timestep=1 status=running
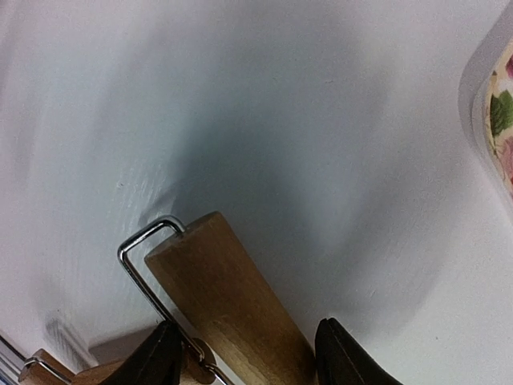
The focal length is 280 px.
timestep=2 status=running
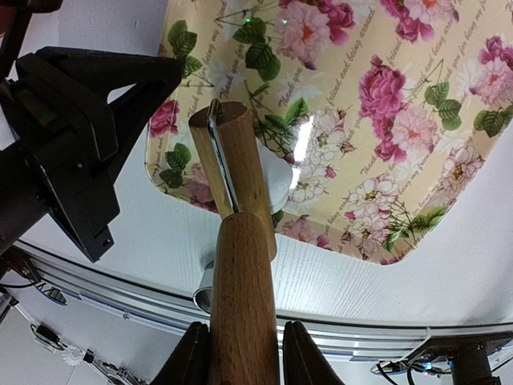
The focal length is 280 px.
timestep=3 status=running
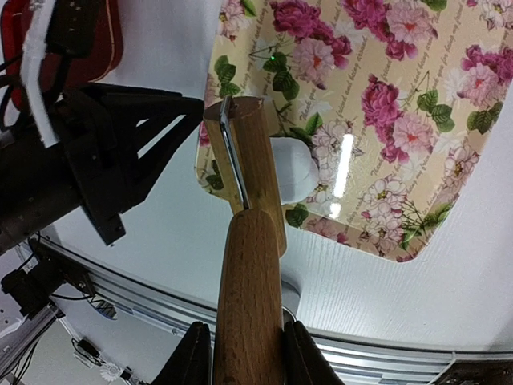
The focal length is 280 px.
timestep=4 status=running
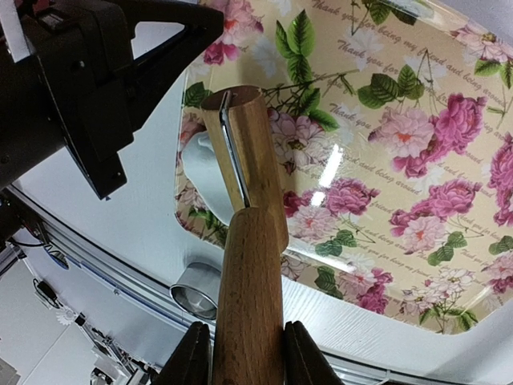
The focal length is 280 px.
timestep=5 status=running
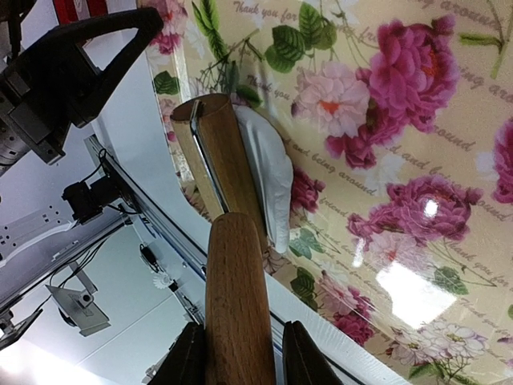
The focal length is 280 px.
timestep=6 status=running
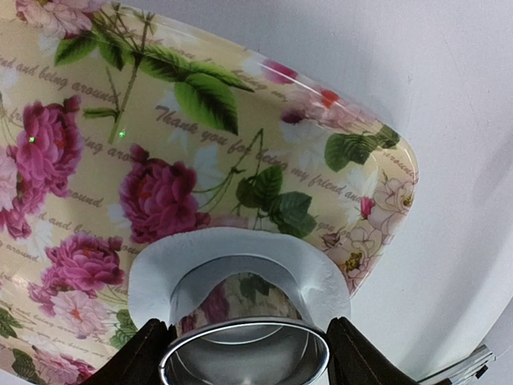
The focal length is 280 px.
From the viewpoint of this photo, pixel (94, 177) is 90 millimetres away.
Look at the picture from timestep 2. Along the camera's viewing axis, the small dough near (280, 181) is 178 millimetres out.
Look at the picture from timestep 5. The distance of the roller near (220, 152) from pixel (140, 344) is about 2025 millimetres.
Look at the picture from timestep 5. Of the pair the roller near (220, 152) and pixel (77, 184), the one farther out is pixel (77, 184).
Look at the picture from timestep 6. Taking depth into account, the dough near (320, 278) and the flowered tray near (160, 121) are 90 millimetres apart.
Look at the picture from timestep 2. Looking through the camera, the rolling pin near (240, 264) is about 105 millimetres away.
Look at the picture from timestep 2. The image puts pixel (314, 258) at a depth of 233 millimetres.
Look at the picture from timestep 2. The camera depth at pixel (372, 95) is 143 millimetres.
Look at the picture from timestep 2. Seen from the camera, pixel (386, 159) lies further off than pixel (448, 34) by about 55 millimetres.
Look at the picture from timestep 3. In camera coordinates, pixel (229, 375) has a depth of 70 millimetres.
